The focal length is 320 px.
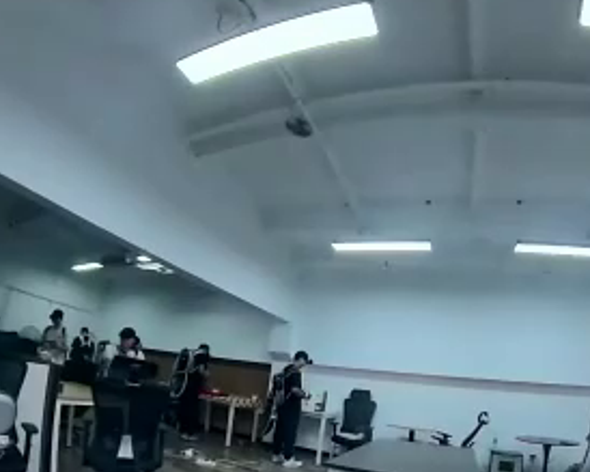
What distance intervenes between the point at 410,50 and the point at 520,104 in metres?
0.937

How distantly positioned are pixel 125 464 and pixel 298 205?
353.5cm

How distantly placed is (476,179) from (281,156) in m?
2.085

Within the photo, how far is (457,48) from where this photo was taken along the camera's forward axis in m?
2.233

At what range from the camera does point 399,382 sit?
4.212 m

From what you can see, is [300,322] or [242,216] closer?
[242,216]

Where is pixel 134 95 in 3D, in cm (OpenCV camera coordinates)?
(-150.1, -134.3, 307.9)

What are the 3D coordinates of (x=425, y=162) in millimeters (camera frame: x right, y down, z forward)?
(1289, -800, 3253)

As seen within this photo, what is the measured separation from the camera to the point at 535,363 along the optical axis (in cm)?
340.1

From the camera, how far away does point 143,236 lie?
10.300ft

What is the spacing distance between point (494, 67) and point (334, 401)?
4.631 metres

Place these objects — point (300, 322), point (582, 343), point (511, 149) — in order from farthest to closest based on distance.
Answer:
point (300, 322) > point (582, 343) > point (511, 149)

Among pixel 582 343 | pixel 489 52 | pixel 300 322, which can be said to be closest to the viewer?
pixel 489 52

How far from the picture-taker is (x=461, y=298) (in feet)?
14.151

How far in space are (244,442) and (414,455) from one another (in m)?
3.931

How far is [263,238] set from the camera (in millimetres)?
4854

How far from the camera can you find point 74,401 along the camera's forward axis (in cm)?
231.6

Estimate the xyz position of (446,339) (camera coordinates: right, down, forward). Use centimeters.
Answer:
(216.2, 141.7, 415.5)

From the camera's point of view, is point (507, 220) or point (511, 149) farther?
point (507, 220)

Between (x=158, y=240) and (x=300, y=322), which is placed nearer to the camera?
(x=158, y=240)

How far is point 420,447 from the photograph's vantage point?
6.152 feet

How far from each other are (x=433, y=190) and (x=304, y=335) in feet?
10.187

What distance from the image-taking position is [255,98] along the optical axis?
3.115 meters
